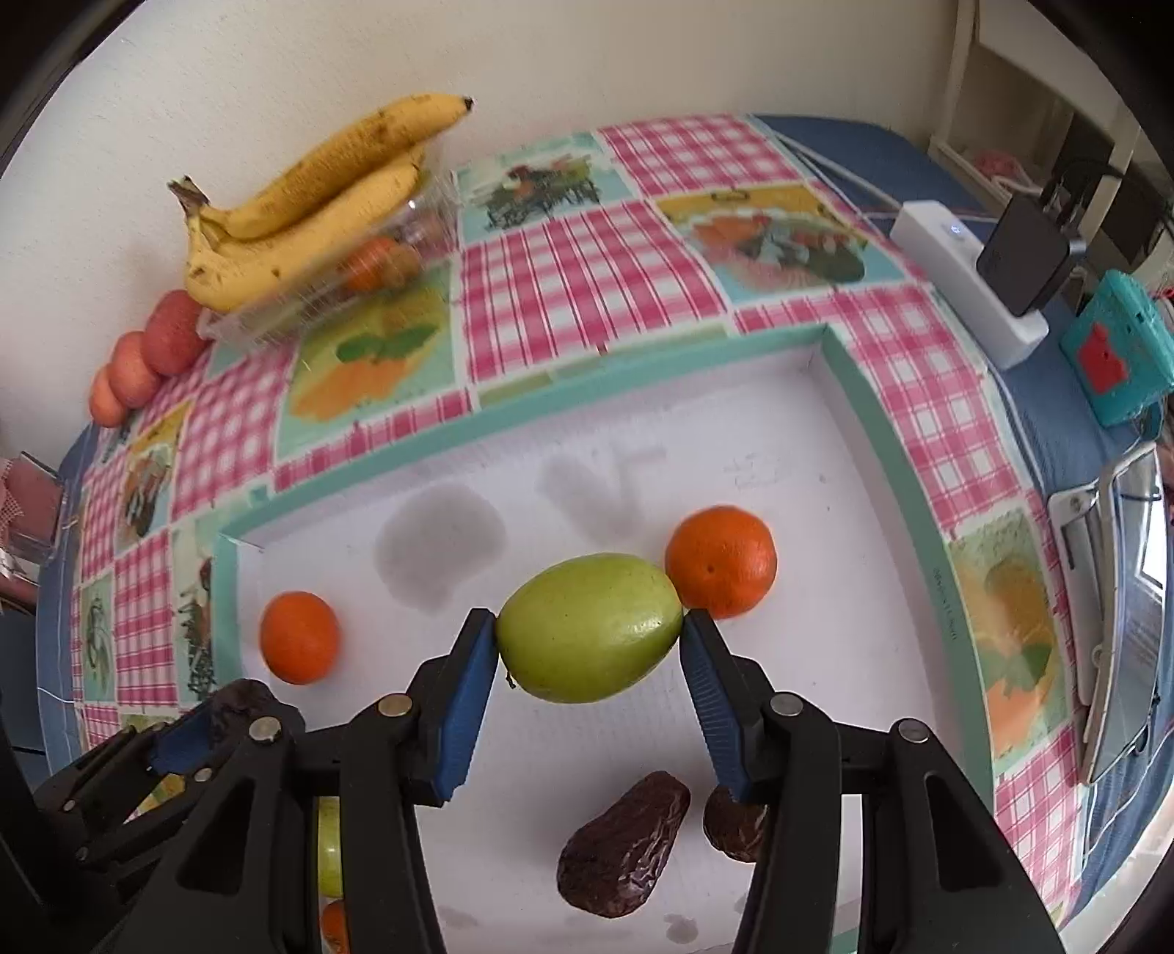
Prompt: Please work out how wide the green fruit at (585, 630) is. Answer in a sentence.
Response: Measured across, the green fruit at (585, 630) comes to 47 mm.

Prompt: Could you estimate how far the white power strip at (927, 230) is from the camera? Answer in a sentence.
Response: From the viewpoint of this photo, the white power strip at (927, 230) is 168 mm away.

